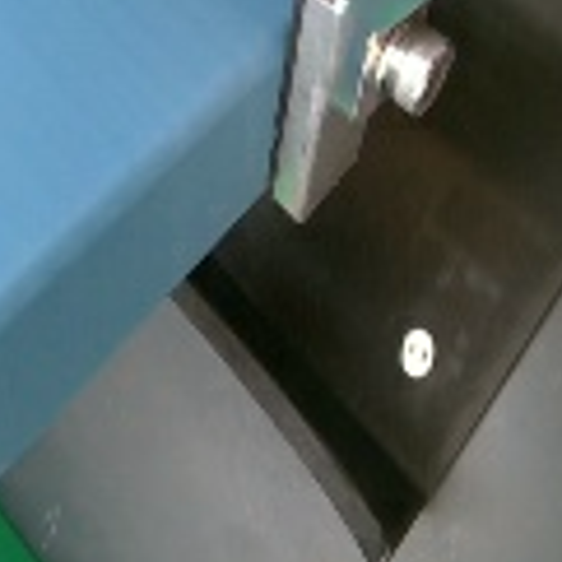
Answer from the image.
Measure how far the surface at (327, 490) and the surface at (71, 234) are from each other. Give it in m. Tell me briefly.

Around 0.107m, point to point.

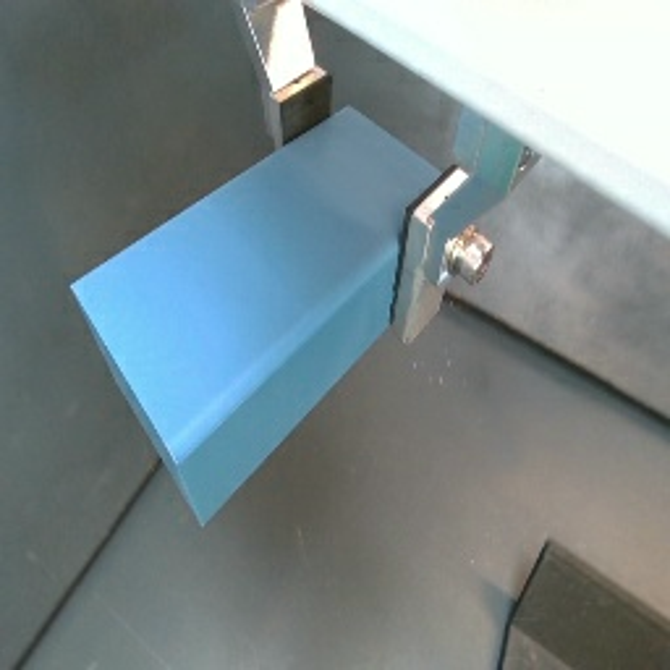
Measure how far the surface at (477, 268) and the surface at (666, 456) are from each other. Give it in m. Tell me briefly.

Around 0.253m, point to point.

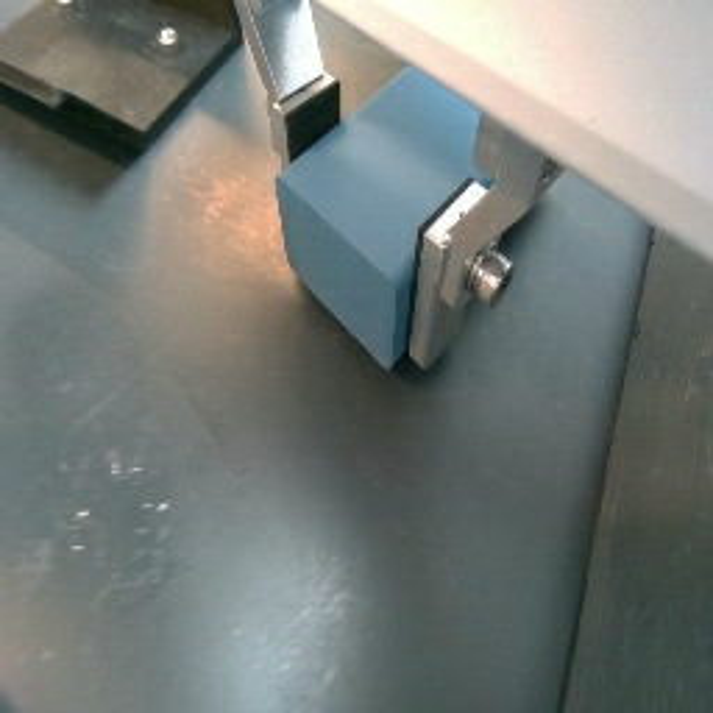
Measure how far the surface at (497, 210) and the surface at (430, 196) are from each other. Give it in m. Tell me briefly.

Around 0.036m, point to point.

